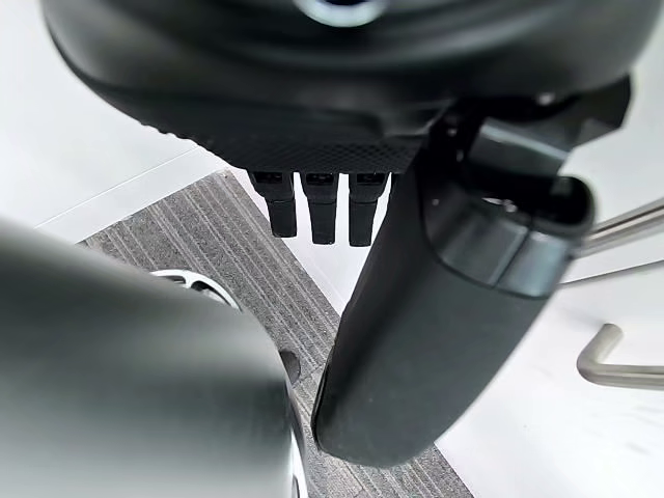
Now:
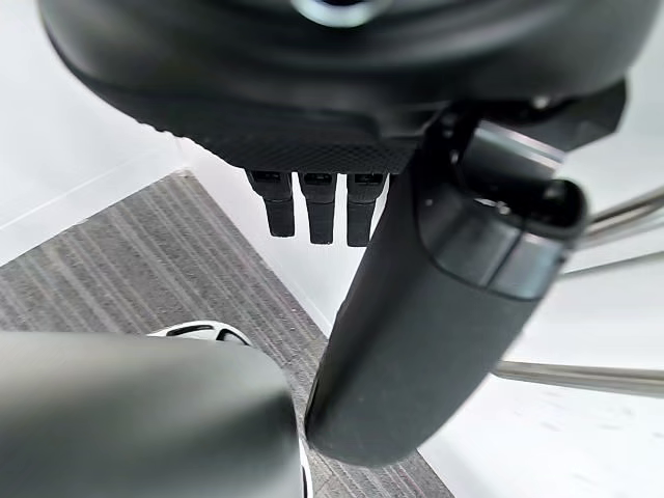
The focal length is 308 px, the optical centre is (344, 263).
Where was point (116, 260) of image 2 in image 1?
[157, 257]
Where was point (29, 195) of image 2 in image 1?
[78, 188]
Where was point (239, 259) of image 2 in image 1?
[273, 259]
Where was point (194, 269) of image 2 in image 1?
[230, 267]
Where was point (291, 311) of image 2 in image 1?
[323, 314]
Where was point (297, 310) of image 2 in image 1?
[329, 313]
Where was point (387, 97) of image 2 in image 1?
on the gripper
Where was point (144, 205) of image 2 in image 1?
[185, 204]
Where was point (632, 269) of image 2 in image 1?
out of view
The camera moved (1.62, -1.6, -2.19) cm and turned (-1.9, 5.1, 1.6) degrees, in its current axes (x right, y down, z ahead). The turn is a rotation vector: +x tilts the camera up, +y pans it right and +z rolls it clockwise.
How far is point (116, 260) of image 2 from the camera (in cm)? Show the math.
In image 1: (157, 257)
Lens distortion: small
With the camera's turn undone = (157, 257) rotated by (1.9, -5.1, -1.6) degrees = (117, 252)
Disparity in y = 252 - 260 = -8 px, too small to triangulate
Depth ≈ 57.5 cm
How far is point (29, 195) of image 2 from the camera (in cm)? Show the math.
In image 1: (78, 188)
Lens distortion: small
With the camera's turn undone = (78, 188) rotated by (1.9, -5.1, -1.6) degrees = (21, 179)
Disparity in y = 179 - 195 = -16 px
Pixels from centre = 179 - 263 = -84 px
Depth = (focal length · move down - pixels from centre · move ahead) / disparity = (308 · (-1.6) - (-84) · (-2.19)) / (-16) = (-492.8 - 183.96) / (-16) = -676.76 / (-16) = 42.3 cm
